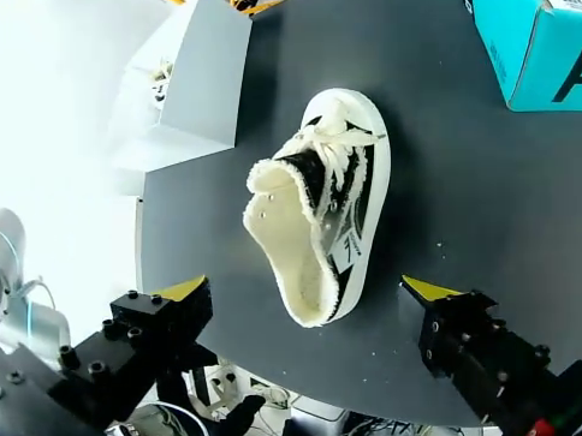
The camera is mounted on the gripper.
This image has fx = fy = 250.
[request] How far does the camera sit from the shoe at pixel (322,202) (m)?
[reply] around 0.191 m
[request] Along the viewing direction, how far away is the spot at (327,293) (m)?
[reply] around 0.246 m
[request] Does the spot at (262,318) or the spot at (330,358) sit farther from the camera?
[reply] the spot at (262,318)
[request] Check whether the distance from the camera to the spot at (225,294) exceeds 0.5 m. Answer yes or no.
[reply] no
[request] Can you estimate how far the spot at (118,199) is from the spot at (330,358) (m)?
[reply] around 1.360 m
